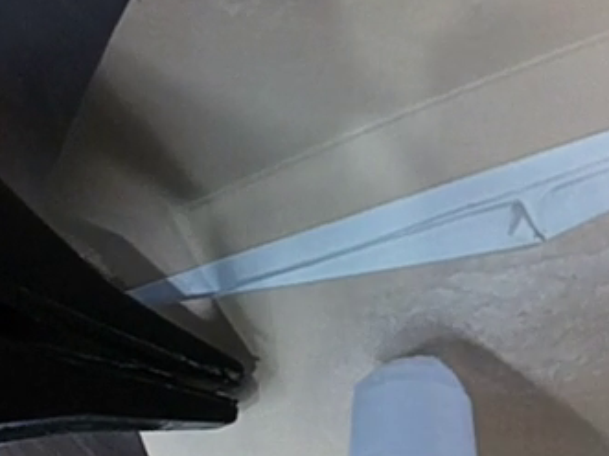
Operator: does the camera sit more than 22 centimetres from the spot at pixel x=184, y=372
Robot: No.
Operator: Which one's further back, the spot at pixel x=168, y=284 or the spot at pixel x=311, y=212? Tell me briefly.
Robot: The spot at pixel x=168, y=284 lies farther out.
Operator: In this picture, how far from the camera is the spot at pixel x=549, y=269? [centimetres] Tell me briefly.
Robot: The spot at pixel x=549, y=269 sits about 9.5 centimetres away.
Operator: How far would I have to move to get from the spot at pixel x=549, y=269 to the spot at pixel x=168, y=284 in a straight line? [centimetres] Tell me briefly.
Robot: I'd say 8.4 centimetres.
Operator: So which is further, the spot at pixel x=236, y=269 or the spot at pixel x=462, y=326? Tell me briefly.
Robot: It's the spot at pixel x=236, y=269.
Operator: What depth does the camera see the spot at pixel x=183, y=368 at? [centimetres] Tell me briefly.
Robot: I'd say 11.5 centimetres.
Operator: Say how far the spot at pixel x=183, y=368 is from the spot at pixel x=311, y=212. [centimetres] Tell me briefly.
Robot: It's about 3.8 centimetres.
